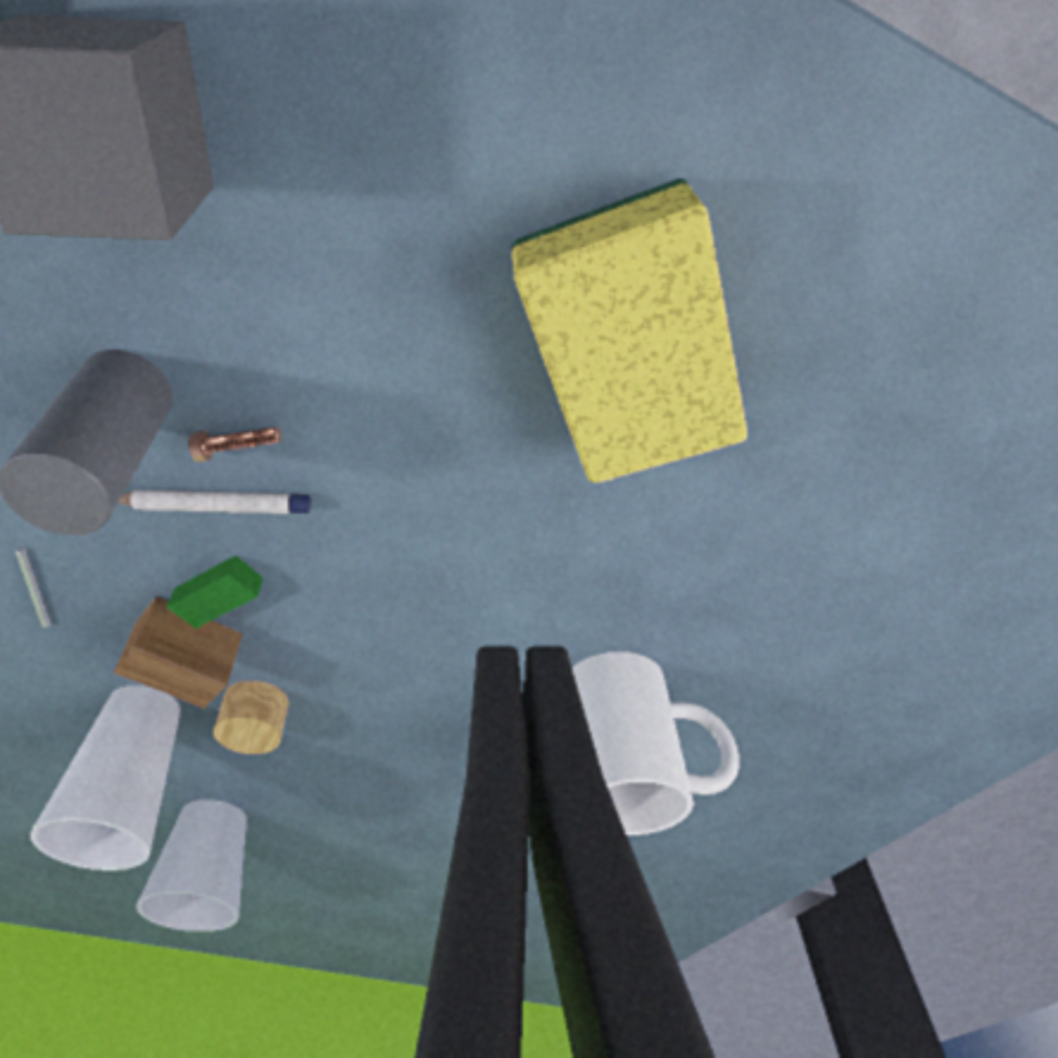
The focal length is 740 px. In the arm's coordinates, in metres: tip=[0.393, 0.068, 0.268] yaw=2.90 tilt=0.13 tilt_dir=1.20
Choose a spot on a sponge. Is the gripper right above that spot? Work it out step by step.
Sponge: at (633, 331)
Spot straight below the gripper: (491, 214)
Error right in the picture: about 0.057 m
Error up in the picture: about -0.033 m
Picture right, in the arm's axes = (cos(yaw), sin(yaw)) = (cos(2.90), sin(2.90)) = (-0.971, 0.239)
Picture up, in the arm's axes = (-sin(yaw), cos(yaw)) = (-0.239, -0.971)
Move = error right * picture right + error up * picture up = 0.057 * (-0.971, 0.239) + (-0.033) * (-0.239, -0.971) = (-0.047, 0.046) m
Target = tip + move = (0.393, 0.068) + (-0.047, 0.046) = (0.346, 0.114) m
Length of the move = sqrt((-0.047)^2 + 0.046^2) = 0.066 m
Lined up (within 0.02 m)? 0.066 >= 0.02, so no
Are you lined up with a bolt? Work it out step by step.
Bolt: at (229, 441)
Spot straight below the gripper: (491, 214)
Error right in the picture: about -0.125 m
Error up in the picture: about -0.106 m
Picture right, in the arm's axes = (cos(yaw), sin(yaw)) = (cos(2.90), sin(2.90)) = (-0.971, 0.239)
Picture up, in the arm's axes = (-sin(yaw), cos(yaw)) = (-0.239, -0.971)
Move = error right * picture right + error up * picture up = -0.125 * (-0.971, 0.239) + (-0.106) * (-0.239, -0.971) = (0.147, 0.073) m
Target = tip + move = (0.393, 0.068) + (0.147, 0.073) = (0.540, 0.141) m
Length of the move = sqrt(0.147^2 + 0.073^2) = 0.164 m
Lined up (within 0.02 m)? 0.164 >= 0.02, so no
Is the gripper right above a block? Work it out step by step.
Block: at (82, 124)
Spot straight below the gripper: (491, 214)
Error right in the picture: about -0.127 m
Error up in the picture: about 0.048 m
Picture right, in the arm's axes = (cos(yaw), sin(yaw)) = (cos(2.90), sin(2.90)) = (-0.971, 0.239)
Picture up, in the arm's axes = (-sin(yaw), cos(yaw)) = (-0.239, -0.971)
Move = error right * picture right + error up * picture up = -0.127 * (-0.971, 0.239) + 0.048 * (-0.239, -0.971) = (0.112, -0.077) m
Target = tip + move = (0.393, 0.068) + (0.112, -0.077) = (0.505, -0.009) m
Length of the move = sqrt(0.112^2 + (-0.077)^2) = 0.136 m
Lined up (within 0.02 m)? 0.136 >= 0.02, so no
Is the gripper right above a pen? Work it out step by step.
Pen: at (217, 500)
Spot straight below the gripper: (491, 214)
Error right in the picture: about -0.140 m
Error up in the picture: about -0.145 m
Picture right, in the arm's axes = (cos(yaw), sin(yaw)) = (cos(2.90), sin(2.90)) = (-0.971, 0.239)
Picture up, in the arm's axes = (-sin(yaw), cos(yaw)) = (-0.239, -0.971)
Move = error right * picture right + error up * picture up = -0.140 * (-0.971, 0.239) + (-0.145) * (-0.239, -0.971) = (0.171, 0.107) m
Target = tip + move = (0.393, 0.068) + (0.171, 0.107) = (0.564, 0.175) m
Length of the move = sqrt(0.171^2 + 0.107^2) = 0.202 m
Lined up (within 0.02 m)? 0.202 >= 0.02, so no
